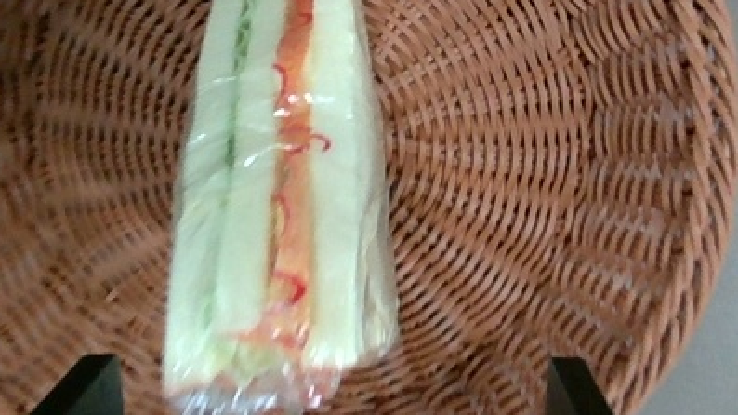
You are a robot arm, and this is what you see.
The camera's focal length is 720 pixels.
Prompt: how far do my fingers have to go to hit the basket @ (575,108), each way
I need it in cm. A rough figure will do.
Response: right 8 centimetres, up 4 centimetres, forward 12 centimetres

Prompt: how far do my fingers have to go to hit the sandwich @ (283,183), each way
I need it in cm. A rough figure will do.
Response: left 2 centimetres, up 4 centimetres, forward 3 centimetres

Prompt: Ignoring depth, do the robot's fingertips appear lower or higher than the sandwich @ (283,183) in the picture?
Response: lower

